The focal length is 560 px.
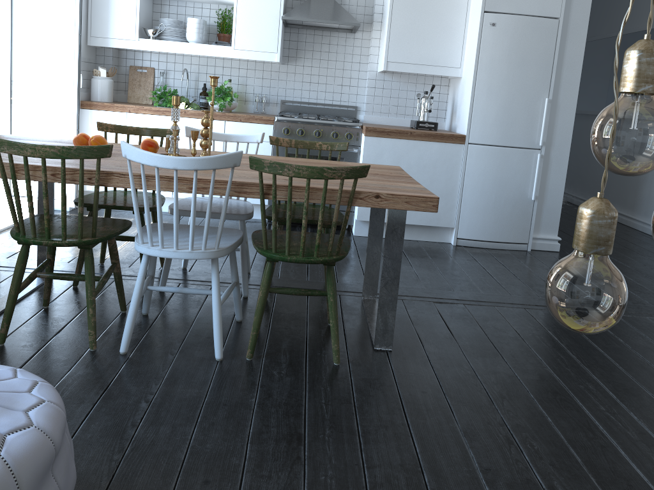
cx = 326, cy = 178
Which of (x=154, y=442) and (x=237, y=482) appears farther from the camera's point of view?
(x=154, y=442)

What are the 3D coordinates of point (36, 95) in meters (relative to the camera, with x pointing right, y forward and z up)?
(-6.67, 12.92, 1.90)

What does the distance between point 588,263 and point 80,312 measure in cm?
254

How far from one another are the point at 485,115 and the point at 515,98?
0.26m

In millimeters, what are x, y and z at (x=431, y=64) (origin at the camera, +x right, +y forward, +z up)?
(848, 4566, 920)

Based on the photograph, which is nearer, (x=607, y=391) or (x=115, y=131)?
(x=607, y=391)

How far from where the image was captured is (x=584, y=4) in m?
4.29

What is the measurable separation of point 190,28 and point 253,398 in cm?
345

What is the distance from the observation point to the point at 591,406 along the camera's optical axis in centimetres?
212

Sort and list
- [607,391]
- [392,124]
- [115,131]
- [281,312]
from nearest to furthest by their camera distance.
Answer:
[607,391]
[281,312]
[115,131]
[392,124]

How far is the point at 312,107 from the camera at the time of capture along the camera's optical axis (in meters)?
5.09

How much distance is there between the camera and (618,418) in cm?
205

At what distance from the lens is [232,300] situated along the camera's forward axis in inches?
114

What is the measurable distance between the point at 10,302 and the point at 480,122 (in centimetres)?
334

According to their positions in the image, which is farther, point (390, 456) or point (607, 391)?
point (607, 391)

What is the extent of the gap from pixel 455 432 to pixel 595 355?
108 centimetres

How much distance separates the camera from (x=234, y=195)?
2.19 metres

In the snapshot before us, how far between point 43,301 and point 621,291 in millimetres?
2635

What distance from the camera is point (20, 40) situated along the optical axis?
44.4 feet

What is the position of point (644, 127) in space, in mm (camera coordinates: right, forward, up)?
(297, 525, 47)

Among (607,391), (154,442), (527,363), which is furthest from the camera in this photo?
(527,363)

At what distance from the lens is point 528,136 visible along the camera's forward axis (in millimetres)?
4332

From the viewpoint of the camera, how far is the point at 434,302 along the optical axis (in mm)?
3117
